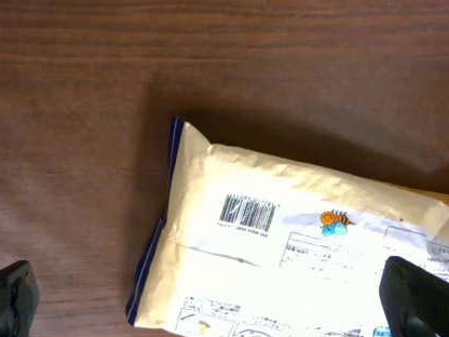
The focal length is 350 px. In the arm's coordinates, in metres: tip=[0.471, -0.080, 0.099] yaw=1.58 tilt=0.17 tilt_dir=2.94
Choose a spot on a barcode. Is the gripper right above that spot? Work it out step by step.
Barcode: at (249, 212)
Spot straight below the gripper: (204, 180)
Gap right in the picture ≈ 0.023 m
Gap up in the picture ≈ -0.017 m
Picture right, in the arm's axes = (cos(yaw), sin(yaw)) = (cos(1.58), sin(1.58)) = (-0.009, 1.000)
Picture up, in the arm's axes = (-sin(yaw), cos(yaw)) = (-1.000, -0.009)
Move = gap right · picture right + gap up · picture up = 0.023 · (-0.009, 1.000) + (-0.017) · (-1.000, -0.009) = (0.017, 0.023) m
Goal = tip + move = (0.471, -0.080) + (0.017, 0.023) = (0.488, -0.057) m
Distance to move = √(0.017² + 0.023²) = 0.029 m
Lined up (within 0.02 m)? 0.029 ≥ 0.02, so no
